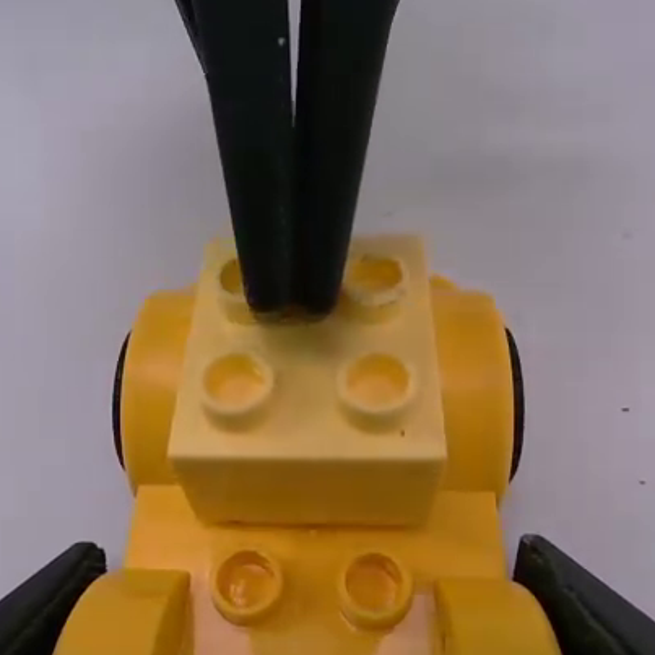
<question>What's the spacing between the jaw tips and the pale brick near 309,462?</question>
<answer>About 3.2 centimeters from the pale brick near 309,462.</answer>
